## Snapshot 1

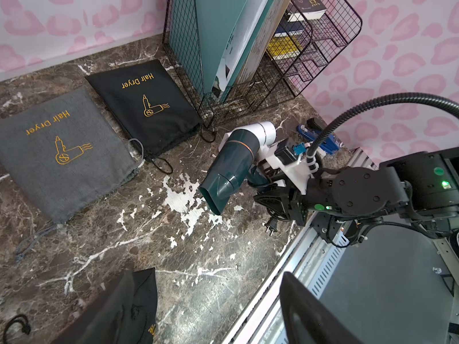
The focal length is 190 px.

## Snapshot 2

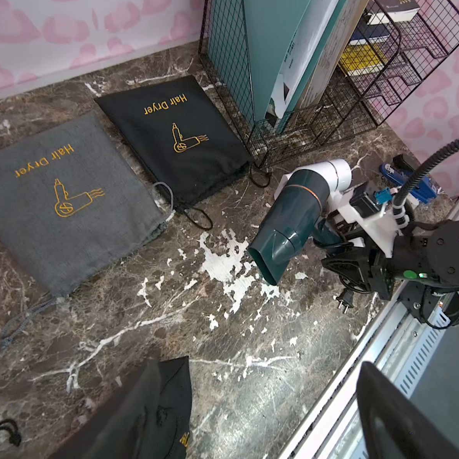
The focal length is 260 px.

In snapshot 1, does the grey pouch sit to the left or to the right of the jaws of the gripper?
left
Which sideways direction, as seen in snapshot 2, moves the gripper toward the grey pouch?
left
